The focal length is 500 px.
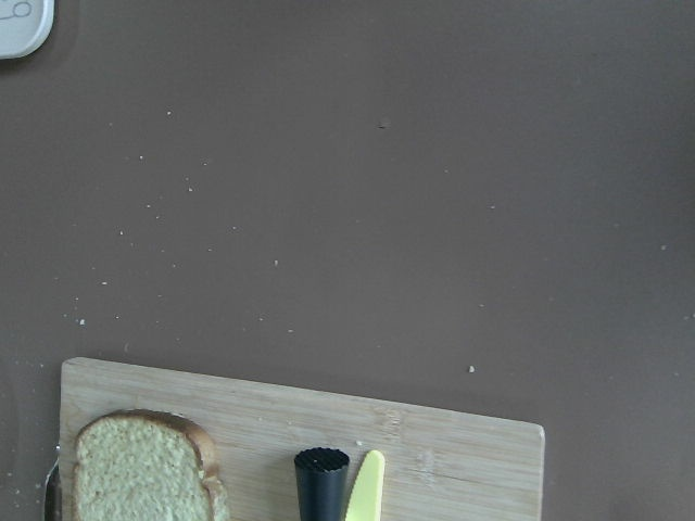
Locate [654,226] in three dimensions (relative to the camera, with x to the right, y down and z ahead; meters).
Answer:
(0.168, -0.018, 0.276)

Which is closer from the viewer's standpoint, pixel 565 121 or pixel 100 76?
pixel 565 121

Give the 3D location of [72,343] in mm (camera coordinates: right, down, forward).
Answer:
(-214, 66, 389)

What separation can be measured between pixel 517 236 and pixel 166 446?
25.6cm

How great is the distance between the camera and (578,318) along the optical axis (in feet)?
0.944

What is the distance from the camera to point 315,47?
0.333 meters

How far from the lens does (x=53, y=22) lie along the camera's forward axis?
0.395 m

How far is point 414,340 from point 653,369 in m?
0.133

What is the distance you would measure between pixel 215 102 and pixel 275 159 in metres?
0.062

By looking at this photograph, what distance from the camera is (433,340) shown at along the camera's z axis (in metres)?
0.311

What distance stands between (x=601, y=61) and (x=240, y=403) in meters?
0.301

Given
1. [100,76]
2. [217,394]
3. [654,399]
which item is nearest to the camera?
[654,399]

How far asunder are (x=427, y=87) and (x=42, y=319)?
0.341m

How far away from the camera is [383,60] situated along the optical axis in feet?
1.049

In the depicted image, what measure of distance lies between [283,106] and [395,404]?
207 mm

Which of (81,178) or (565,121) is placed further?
(81,178)

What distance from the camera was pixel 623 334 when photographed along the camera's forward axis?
281 millimetres

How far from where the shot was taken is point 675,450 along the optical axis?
273mm

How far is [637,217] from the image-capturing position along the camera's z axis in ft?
0.915

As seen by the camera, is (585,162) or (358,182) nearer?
(585,162)

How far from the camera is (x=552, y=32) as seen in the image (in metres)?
0.291

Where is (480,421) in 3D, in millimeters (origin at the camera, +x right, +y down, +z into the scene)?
(76, 94, 288)

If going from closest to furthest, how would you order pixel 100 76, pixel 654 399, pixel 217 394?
pixel 654 399 → pixel 217 394 → pixel 100 76
